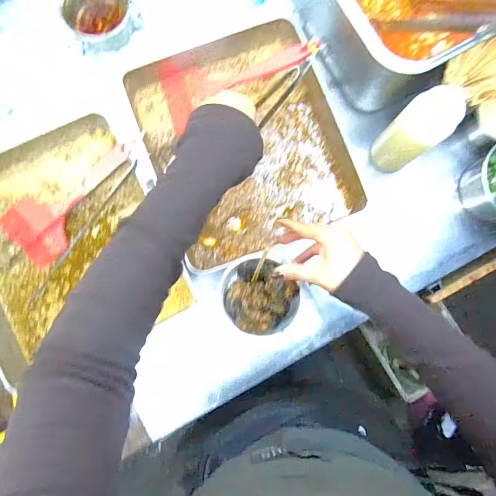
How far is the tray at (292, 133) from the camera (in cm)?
56.7
